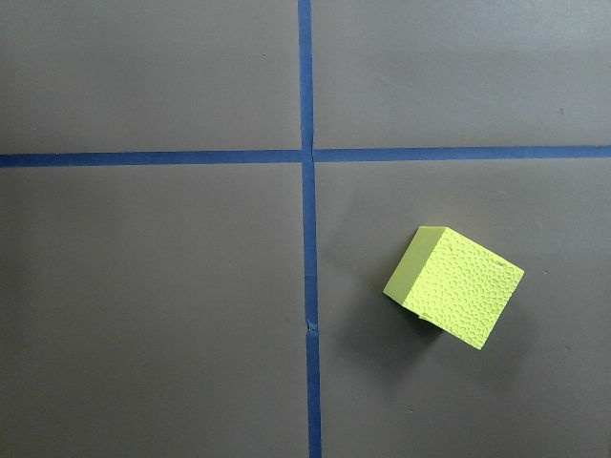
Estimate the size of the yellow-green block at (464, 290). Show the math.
Real span ≈ 7.9 cm
Opposite edges: (403, 255), (502, 311)
Apparent span = √((502 - 403)² + (311 - 255)²) = 114 px
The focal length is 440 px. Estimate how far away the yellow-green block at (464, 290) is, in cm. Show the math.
Depth = focal length × real span / apparent span = 440 × 7.9 / 114 = 30.5 cm
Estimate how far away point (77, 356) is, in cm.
33.6
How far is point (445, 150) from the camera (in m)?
0.351
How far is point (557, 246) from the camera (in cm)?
35.7
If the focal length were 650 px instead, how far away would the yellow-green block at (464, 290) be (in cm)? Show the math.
Depth = focal length × real span / apparent span = 650 × 7.9 / 114 = 45.0 cm
